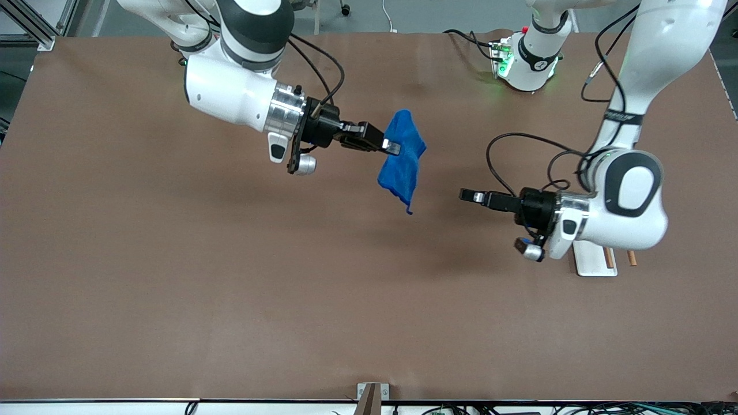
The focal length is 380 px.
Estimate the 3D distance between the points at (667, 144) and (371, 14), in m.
1.96
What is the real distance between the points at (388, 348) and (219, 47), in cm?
80.5
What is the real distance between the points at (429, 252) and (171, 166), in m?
0.86
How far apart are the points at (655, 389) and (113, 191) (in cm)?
163.4
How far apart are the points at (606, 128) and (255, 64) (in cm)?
66.1
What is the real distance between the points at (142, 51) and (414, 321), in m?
1.35
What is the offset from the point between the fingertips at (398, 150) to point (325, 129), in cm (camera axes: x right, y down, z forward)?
-12.5, -2.1, -8.1
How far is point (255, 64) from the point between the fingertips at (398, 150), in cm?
28.0
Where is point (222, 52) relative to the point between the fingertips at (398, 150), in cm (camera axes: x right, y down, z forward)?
-28.2, -13.5, -10.8
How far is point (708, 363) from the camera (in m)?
0.97
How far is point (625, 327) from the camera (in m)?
1.01
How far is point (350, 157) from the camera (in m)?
1.21
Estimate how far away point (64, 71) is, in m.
1.35
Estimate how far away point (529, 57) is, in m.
1.17
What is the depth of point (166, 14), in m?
1.02
